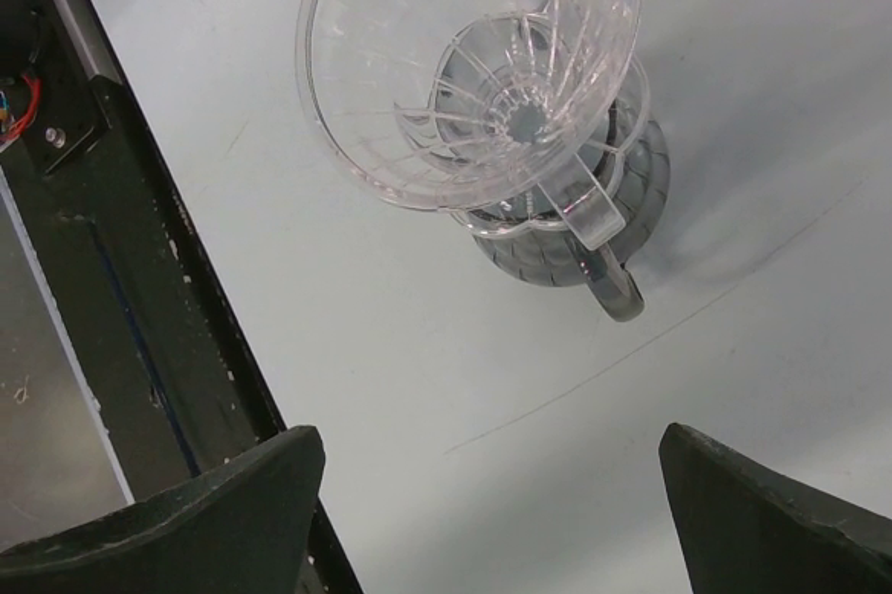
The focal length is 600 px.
For the fingertips to be even with the black rail at pixel (138, 351), the arm must advance 20 cm.
The along-axis distance from the fingertips to the dripper at pixel (474, 92) works out to 15 cm.
The lateral shift required before the jaws line up with the black rail at pixel (138, 351) is 26 cm to the left.
